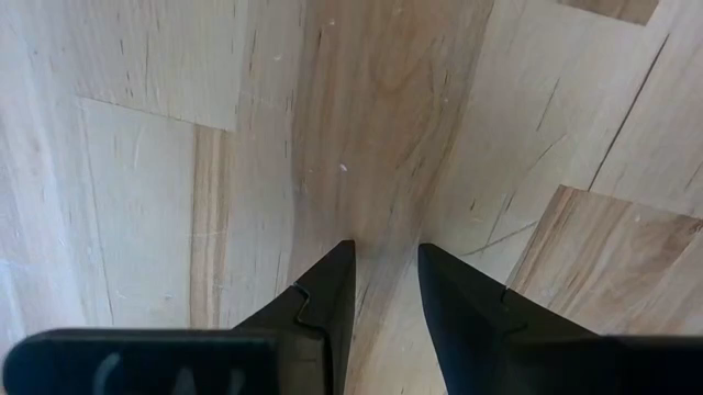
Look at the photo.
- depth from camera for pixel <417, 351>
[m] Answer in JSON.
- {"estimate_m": 0.127}
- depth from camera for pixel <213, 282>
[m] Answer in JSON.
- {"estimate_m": 0.120}
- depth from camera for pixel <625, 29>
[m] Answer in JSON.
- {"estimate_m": 0.079}
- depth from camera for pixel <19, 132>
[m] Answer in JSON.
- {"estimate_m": 0.101}
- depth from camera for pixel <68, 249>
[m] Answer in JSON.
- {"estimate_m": 0.118}
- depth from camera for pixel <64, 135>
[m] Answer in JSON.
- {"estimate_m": 0.100}
